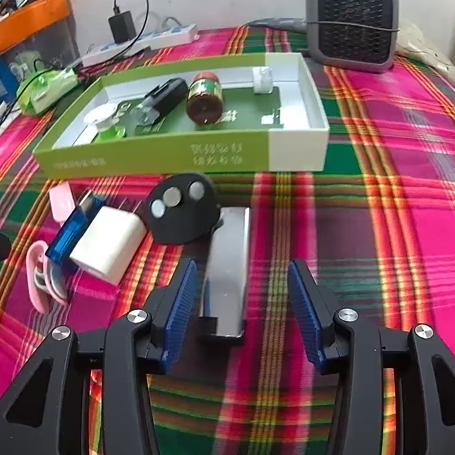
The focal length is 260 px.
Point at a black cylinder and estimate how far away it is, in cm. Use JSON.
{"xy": [167, 98], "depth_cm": 23.8}
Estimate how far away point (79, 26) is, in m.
0.51
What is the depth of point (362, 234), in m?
0.14
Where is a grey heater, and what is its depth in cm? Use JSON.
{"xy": [353, 21], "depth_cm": 23.8}
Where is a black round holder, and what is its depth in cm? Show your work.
Position in the image: (184, 207)
Edges: (173, 174), (189, 243)
Size in the image = √((189 - 173)² + (243 - 174)²) = 71 px
Real size ≈ 4.1 cm
Distance = focal length · real size / size in the image = 260 · 4.1 / 71 = 15.0 cm
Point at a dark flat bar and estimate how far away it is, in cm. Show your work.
Position in the image: (227, 276)
Edges: (206, 270), (247, 274)
Size in the image = √((247 - 206)² + (274 - 270)²) = 41 px
Real size ≈ 2.1 cm
Distance = focal length · real size / size in the image = 260 · 2.1 / 41 = 13.3 cm
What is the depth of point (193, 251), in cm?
14.6
